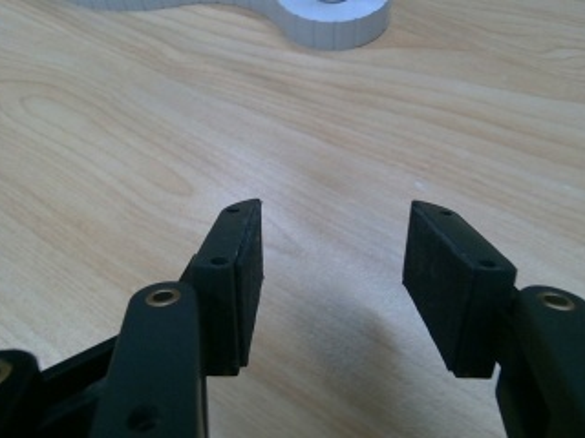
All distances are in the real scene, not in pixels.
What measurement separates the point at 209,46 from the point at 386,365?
170 millimetres

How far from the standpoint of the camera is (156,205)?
0.151m

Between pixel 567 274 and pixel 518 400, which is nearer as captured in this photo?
pixel 518 400

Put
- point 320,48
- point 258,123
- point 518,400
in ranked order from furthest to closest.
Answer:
point 320,48
point 258,123
point 518,400

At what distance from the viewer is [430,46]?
0.628ft

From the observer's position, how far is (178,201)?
15.1cm

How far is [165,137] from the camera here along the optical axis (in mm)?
169

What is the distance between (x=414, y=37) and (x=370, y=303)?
0.142 m

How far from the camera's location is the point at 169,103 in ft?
0.590

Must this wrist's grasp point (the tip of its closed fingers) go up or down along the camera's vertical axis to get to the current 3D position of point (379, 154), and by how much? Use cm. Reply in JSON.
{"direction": "up", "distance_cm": 3.2}

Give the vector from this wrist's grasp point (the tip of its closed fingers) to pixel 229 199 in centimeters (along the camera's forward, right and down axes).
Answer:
(3.8, -3.5, -1.4)

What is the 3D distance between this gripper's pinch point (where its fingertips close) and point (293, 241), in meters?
0.030

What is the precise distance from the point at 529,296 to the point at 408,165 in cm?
9.3

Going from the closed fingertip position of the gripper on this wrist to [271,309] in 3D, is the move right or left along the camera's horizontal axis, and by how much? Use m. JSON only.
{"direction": "left", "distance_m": 0.018}

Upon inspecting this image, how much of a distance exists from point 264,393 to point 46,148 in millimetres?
136

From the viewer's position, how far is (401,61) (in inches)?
7.35

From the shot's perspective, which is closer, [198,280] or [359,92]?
[198,280]

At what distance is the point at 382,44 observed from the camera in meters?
0.194

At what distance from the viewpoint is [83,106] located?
182 mm

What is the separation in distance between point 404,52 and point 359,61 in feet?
0.077

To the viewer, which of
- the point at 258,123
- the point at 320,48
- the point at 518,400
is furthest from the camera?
the point at 320,48

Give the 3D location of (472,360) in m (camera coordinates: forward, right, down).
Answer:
(0.076, 0.035, 0.028)

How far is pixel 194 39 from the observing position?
20.4 cm

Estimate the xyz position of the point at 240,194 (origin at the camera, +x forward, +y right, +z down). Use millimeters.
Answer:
(151, -20, -9)

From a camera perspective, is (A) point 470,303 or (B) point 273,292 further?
(B) point 273,292

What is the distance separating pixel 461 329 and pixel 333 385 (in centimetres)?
5.2

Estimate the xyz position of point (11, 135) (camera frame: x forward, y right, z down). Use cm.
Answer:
(17.4, -12.2, -3.6)
